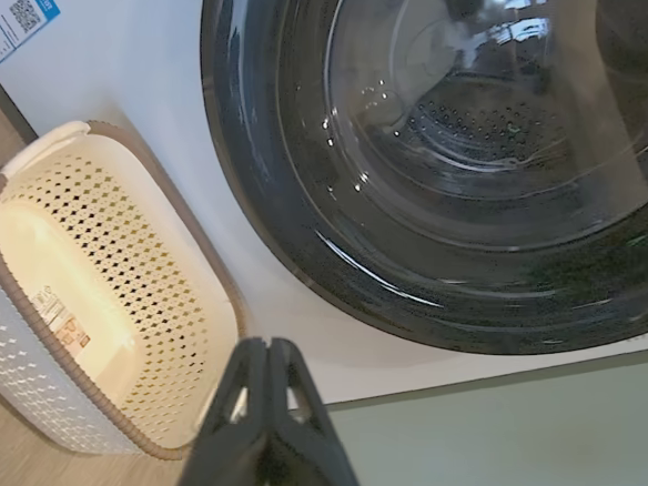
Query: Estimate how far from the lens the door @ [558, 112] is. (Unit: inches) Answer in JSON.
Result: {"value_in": 18.0}
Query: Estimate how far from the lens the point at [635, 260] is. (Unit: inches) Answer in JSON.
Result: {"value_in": 18.2}
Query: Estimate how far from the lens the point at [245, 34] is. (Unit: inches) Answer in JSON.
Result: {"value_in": 16.9}
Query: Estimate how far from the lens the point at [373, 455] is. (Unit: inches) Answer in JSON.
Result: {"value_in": 28.0}
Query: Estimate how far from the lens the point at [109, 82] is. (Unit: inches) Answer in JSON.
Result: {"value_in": 20.3}
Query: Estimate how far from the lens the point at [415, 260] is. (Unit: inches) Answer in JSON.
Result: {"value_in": 20.0}
